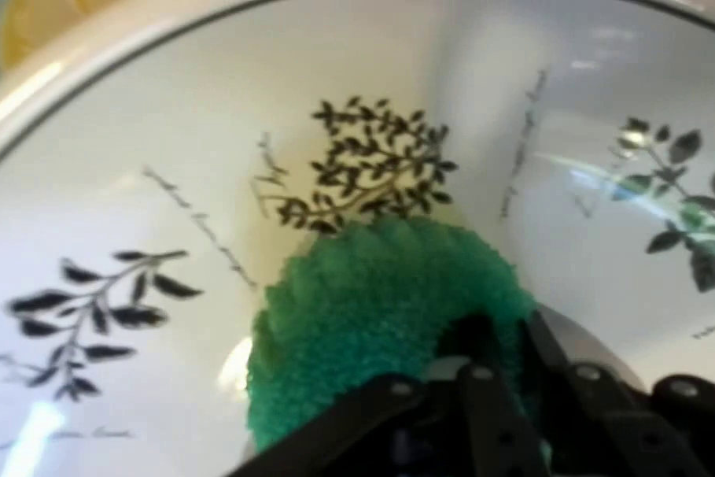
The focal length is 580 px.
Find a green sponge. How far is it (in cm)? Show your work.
Position in the image: (365, 301)
Edge pixels: (252, 353), (516, 277)
Size in the image = √((516 − 252)² + (353 − 277)²) = 275 px
Actual size ≈ 7.6 cm
Depth = focal length × actual size / size in the image = 580 × 7.6 / 275 = 16.0 cm
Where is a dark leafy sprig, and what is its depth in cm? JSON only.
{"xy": [71, 316], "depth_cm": 16.9}
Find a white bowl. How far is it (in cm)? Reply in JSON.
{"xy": [113, 158], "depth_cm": 14.6}
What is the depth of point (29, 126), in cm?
12.9
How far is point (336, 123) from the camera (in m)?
0.16
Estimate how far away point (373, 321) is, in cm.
15.0
